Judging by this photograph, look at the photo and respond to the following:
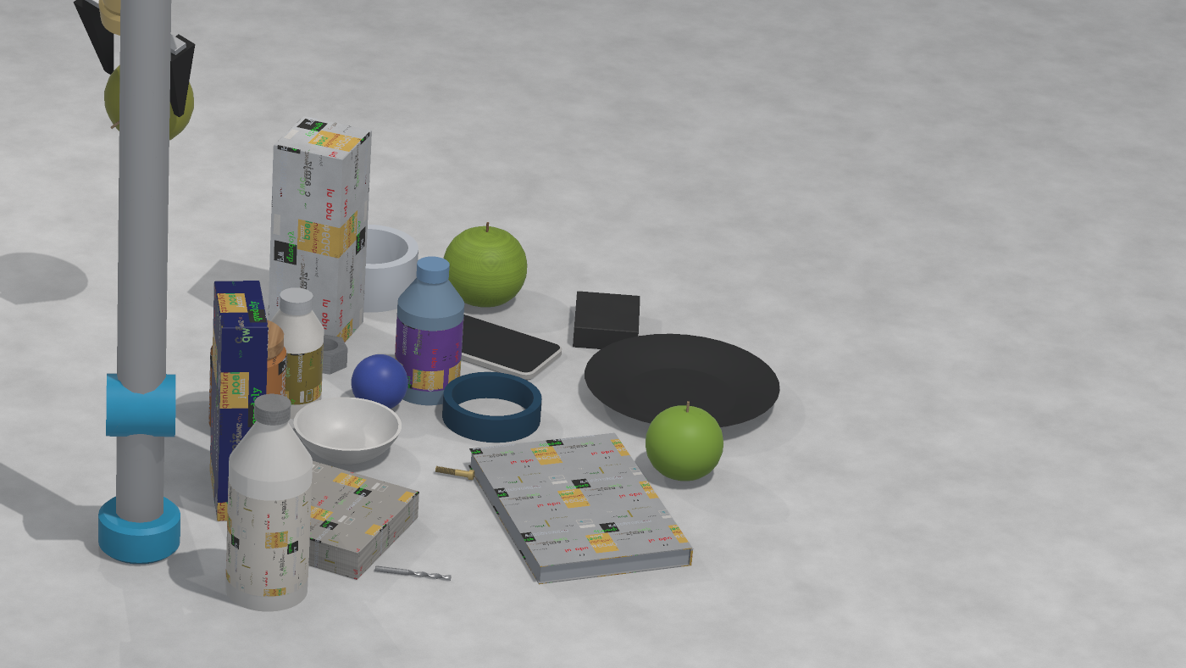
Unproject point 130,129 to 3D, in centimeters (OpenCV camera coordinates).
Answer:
(-37.7, -16.7, 292.3)

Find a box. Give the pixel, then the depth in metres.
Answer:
[235,375], 3.061 metres

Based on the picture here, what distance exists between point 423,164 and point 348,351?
0.427m

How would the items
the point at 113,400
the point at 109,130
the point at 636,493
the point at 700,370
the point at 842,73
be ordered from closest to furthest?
the point at 113,400
the point at 636,493
the point at 700,370
the point at 109,130
the point at 842,73

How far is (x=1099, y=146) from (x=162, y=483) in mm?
1341

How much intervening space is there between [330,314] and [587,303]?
262 millimetres

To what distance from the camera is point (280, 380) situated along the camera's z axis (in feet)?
10.616

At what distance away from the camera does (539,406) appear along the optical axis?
10.832 feet

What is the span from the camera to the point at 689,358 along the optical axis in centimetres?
343.5

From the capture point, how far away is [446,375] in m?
3.328

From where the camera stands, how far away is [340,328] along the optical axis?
134.24 inches

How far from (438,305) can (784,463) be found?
34.9cm

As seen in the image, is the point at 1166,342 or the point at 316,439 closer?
the point at 316,439

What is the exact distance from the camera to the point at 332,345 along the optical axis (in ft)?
11.143

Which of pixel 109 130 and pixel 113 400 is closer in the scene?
pixel 113 400

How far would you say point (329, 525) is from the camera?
3082mm

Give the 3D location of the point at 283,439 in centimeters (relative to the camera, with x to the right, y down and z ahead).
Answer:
(-25.5, 8.7, 295.2)

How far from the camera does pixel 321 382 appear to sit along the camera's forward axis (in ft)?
10.839
